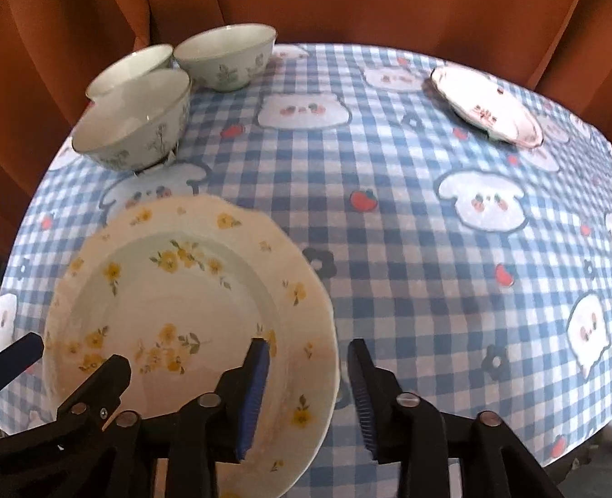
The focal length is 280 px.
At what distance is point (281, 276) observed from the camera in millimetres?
151

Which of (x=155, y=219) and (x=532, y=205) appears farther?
(x=532, y=205)

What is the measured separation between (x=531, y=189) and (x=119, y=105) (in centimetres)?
47.6

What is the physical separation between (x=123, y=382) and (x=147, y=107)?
26.4 centimetres

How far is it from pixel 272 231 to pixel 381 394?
0.112 metres

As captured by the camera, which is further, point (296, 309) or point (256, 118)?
point (256, 118)

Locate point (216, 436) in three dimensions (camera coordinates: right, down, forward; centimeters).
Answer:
(-2.5, 5.2, 6.3)

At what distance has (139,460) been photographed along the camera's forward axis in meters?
0.049

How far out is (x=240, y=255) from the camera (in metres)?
0.158

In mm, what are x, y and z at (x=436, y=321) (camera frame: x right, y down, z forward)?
(95, 51, 184)

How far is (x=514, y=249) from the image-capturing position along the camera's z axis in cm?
21.3

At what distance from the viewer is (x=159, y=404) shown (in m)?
0.144

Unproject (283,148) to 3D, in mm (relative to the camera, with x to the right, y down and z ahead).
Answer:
(-22, -96, 257)

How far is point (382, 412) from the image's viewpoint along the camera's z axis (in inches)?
2.81

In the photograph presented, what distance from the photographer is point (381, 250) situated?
20.9 cm

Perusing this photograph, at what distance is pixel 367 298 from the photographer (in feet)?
0.628

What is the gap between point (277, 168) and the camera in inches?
9.65

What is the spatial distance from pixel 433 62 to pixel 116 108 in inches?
18.77

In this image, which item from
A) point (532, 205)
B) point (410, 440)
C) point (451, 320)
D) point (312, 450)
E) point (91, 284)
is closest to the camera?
point (410, 440)

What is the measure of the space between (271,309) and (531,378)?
0.730 ft

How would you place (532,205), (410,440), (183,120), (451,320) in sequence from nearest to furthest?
(410,440) < (451,320) < (183,120) < (532,205)

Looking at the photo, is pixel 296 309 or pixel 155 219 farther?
pixel 155 219

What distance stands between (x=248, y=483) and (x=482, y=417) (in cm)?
11.1
